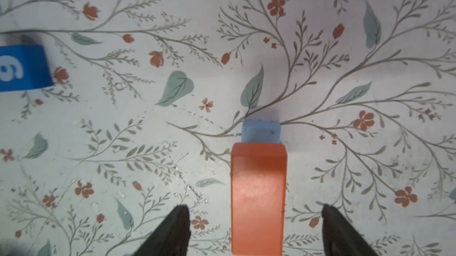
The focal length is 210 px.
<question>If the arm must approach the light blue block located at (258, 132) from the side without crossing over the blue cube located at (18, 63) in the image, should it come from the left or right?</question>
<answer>Right.</answer>
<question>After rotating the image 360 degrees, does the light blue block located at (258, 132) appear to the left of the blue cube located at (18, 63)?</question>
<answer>No.</answer>
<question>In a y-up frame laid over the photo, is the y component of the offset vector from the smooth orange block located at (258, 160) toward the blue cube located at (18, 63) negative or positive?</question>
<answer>Positive.</answer>
